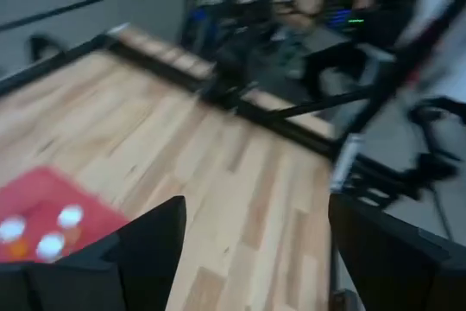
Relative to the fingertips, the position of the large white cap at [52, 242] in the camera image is lower.
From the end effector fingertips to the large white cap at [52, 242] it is 15.1 inches.
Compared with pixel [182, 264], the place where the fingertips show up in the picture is higher.
